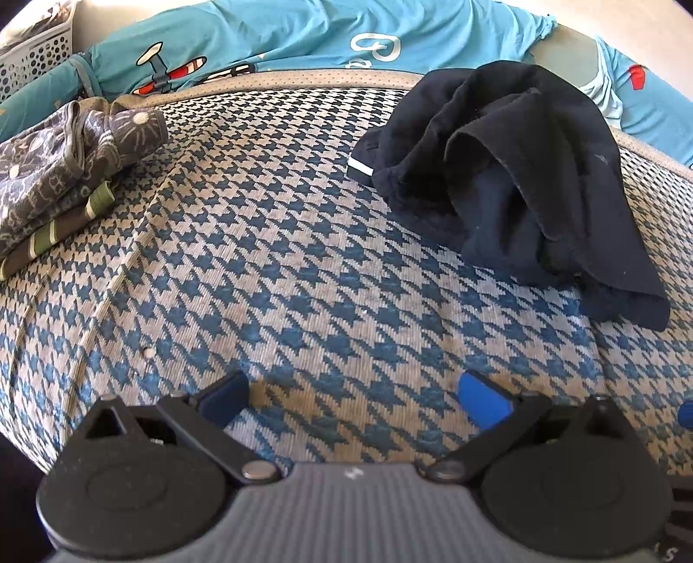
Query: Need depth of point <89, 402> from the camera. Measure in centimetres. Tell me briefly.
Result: Relative to the camera, point <89, 402> sits at a depth of 13.2 centimetres.
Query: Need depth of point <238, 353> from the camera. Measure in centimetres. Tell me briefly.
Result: Relative to the camera, point <238, 353> sits at a depth of 15.9 centimetres.
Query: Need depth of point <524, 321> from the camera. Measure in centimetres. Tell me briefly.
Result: Relative to the camera, point <524, 321> sits at a depth of 17.2 centimetres.
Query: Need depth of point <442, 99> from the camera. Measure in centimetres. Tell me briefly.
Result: Relative to the camera, point <442, 99> sits at a depth of 18.4 centimetres.
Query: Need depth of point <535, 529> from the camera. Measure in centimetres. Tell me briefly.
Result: Relative to the camera, point <535, 529> sits at a depth of 3.8 centimetres.
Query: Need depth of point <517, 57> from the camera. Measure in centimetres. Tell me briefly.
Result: Relative to the camera, point <517, 57> sits at a depth of 32.8 centimetres.
